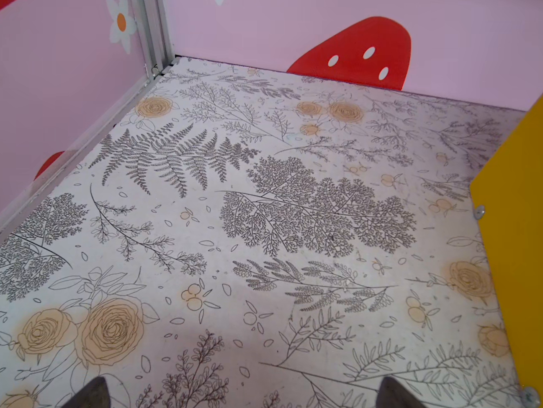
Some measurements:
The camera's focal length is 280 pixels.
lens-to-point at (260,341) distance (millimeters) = 161
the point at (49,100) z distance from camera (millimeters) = 282
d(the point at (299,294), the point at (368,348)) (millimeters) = 49
